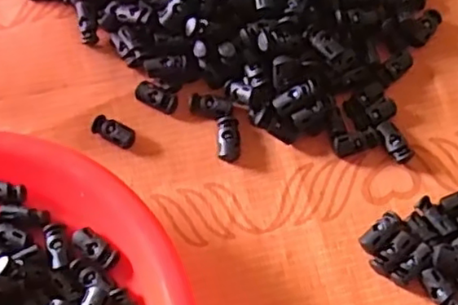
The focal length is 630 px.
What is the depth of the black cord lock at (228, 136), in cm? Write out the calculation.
Opposite edges: (228, 115), (230, 163)
Actual span ~ 3.0 cm
Span in pixels = sqrt((230 - 228)**2 + (163 - 115)**2) = 48 px
Depth = focal length * actual span / span in pixels = 630 * 3.0 / 48 = 39.4 cm
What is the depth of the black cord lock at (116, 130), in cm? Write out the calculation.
Opposite edges: (92, 121), (135, 142)
Actual span ~ 3.0 cm
Span in pixels = sqrt((135 - 92)**2 + (142 - 121)**2) = 48 px
Depth = focal length * actual span / span in pixels = 630 * 3.0 / 48 = 39.4 cm
